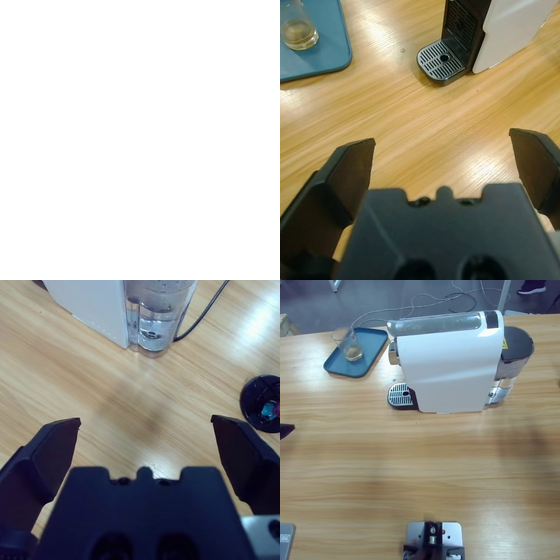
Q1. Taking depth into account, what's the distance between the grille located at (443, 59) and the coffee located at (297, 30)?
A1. Roughly 0.269 m

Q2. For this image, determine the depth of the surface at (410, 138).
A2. Roughly 0.325 m

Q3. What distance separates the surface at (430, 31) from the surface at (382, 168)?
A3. Roughly 0.326 m

